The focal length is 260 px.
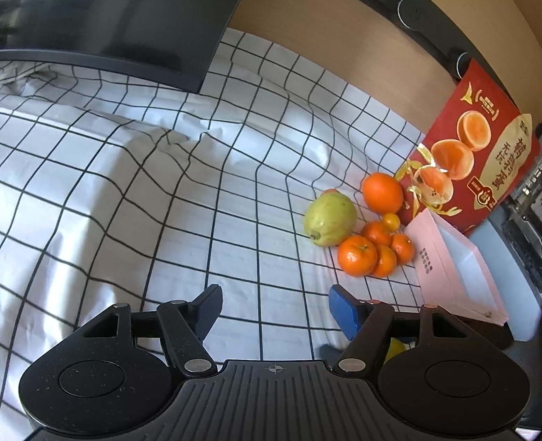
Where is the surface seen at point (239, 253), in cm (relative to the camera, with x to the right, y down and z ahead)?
(-3.0, 3.1, 24.4)

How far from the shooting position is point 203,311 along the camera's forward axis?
4.08 inches

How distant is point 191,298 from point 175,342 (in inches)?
5.08

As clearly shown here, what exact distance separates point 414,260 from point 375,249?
0.159m

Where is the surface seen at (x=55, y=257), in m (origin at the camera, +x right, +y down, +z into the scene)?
(-0.151, 0.025, 0.136)

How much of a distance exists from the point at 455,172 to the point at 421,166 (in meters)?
0.067

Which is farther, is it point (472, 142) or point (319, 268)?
point (472, 142)

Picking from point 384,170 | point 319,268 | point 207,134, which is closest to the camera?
point 319,268

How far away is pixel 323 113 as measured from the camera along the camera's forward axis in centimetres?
40.2

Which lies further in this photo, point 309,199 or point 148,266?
point 309,199

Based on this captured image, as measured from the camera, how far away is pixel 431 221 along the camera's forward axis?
0.376 m

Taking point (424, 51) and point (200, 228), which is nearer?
point (200, 228)

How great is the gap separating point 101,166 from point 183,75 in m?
0.126

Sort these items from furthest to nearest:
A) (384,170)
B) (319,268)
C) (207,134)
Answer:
(384,170), (207,134), (319,268)

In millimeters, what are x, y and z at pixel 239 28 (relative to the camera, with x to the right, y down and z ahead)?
(-47, -284, 309)

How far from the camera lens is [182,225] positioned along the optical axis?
0.237 m

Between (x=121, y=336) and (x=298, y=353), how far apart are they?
0.164 meters

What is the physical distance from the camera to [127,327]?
71 millimetres

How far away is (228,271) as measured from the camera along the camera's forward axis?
22.4 centimetres

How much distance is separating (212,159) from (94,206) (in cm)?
18.1

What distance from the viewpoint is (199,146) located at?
308 millimetres

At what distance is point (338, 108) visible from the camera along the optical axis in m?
0.406

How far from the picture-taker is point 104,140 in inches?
7.76
